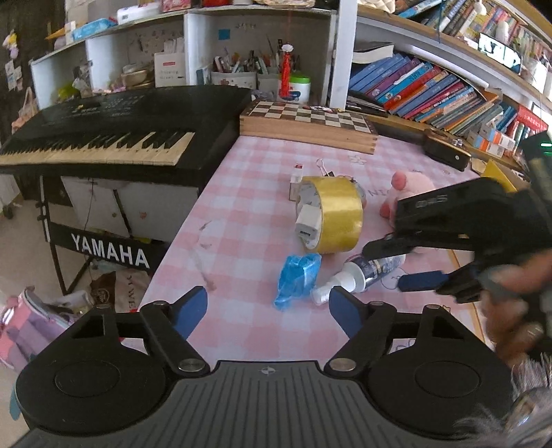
**Question:** Is the blue bag at (296, 275) narrow enough for the fingers, given they open to 0.01 m?
1. No 2. Yes
**Answer:** 1.

**Question:** Considering the location of the tape at (331, 214), what displacement along the camera's left/right, up/down and forward/back would the blue bag at (296, 275) need to reach it?
1. left 0.033 m, up 0.056 m, forward 0.004 m 2. right 0.033 m, down 0.056 m, forward 0.004 m 3. right 0.033 m, up 0.056 m, forward 0.004 m 4. left 0.033 m, down 0.056 m, forward 0.004 m
**Answer:** 3.

